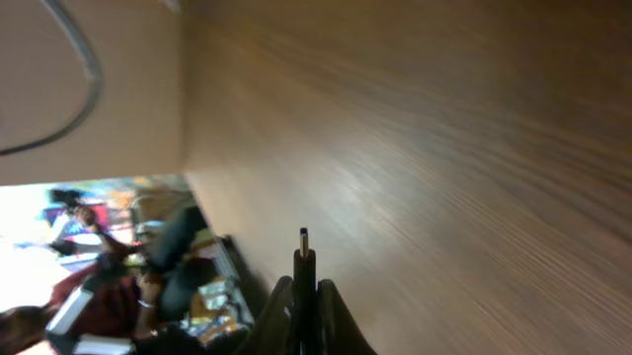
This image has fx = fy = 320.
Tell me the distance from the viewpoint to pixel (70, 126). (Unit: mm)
~663mm.

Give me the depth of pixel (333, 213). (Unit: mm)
~296mm.

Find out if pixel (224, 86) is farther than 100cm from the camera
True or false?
False.

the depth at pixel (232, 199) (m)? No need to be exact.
~0.54m.

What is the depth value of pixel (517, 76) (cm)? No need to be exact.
~16cm.

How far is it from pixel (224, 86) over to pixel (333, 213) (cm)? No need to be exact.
~32cm.

